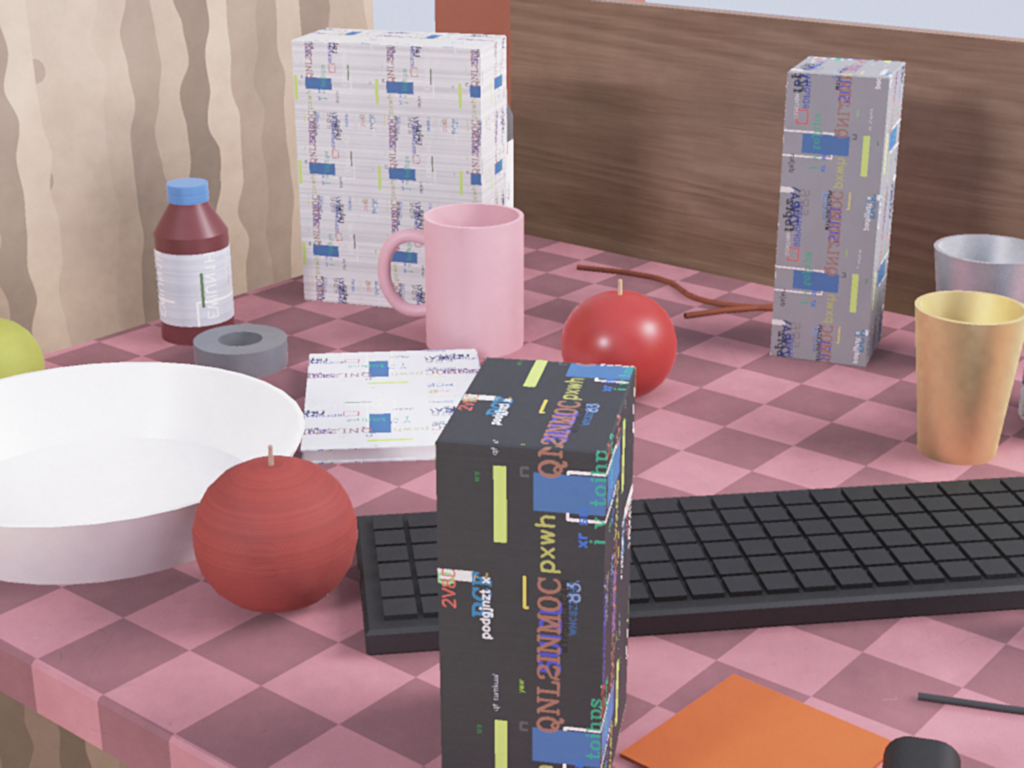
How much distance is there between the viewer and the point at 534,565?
0.58m

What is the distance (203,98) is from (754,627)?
0.81 meters

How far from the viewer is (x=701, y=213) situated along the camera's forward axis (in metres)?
1.42

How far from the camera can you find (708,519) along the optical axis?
84.6 cm

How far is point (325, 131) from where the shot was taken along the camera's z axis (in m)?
1.21

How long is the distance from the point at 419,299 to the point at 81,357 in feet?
0.87

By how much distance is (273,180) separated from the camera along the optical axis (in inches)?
57.58

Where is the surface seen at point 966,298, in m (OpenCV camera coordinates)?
(0.284, -0.053, 0.973)

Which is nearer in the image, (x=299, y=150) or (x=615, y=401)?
(x=615, y=401)

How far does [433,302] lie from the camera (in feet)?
3.73

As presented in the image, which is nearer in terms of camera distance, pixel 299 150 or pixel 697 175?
pixel 299 150

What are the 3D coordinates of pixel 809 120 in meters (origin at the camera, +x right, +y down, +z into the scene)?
(0.205, -0.182, 1.073)

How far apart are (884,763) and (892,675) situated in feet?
0.34

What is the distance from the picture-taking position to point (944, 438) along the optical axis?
952 millimetres

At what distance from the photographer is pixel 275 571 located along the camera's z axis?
0.74 metres

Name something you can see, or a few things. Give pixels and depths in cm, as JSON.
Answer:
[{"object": "tile", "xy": [755, 734], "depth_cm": 67.9}, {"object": "book", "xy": [382, 403], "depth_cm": 102.6}]

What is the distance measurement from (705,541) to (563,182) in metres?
0.74

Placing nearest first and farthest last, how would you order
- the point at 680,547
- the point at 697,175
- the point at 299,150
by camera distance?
the point at 680,547
the point at 299,150
the point at 697,175
